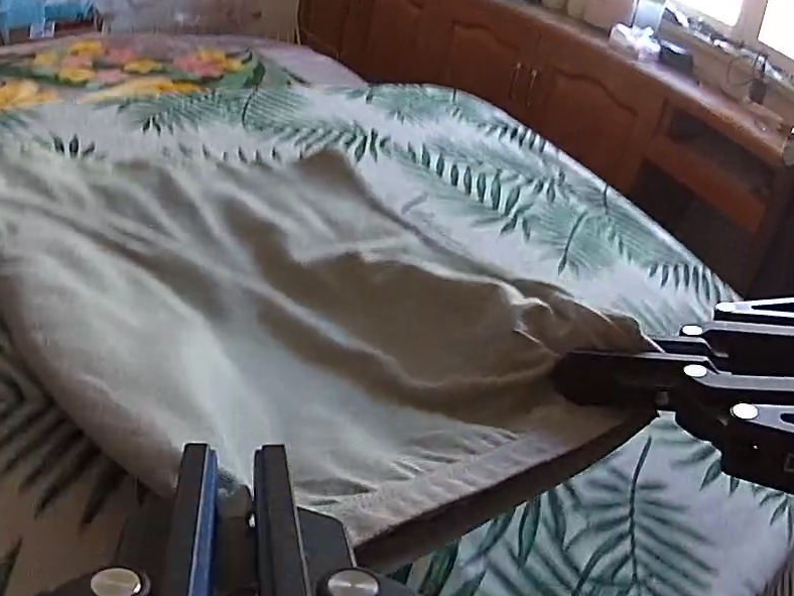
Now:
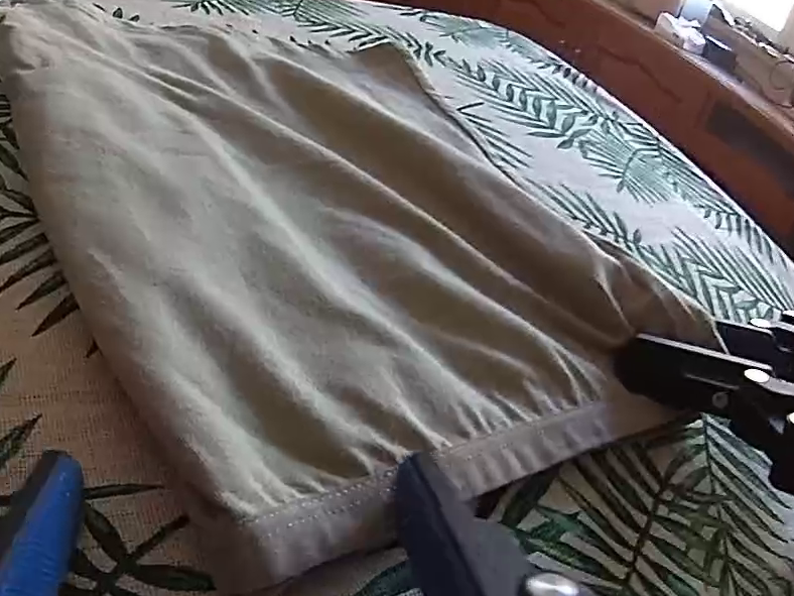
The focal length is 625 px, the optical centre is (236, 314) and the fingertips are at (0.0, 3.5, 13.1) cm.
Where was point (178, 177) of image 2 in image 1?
[146, 340]
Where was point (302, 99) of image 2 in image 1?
[249, 235]
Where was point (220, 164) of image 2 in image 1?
[181, 319]
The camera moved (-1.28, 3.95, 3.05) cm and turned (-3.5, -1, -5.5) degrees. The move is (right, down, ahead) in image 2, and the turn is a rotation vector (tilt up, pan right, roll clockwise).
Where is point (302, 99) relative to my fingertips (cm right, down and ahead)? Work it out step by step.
Match in image 1: (249, 235)
Lens distortion: too large to triangulate
Depth ≈ 24.5 cm
Right of the camera ≈ 2.7 cm
Down from the camera ≈ -8.8 cm
From the fingertips = (right, down, depth) − fingertips = (2.7, -8.8, 24.5) − (0.0, 3.5, 13.1) = (2.7, -12.3, 11.4) cm
Would the fingertips close on that exact spot? no
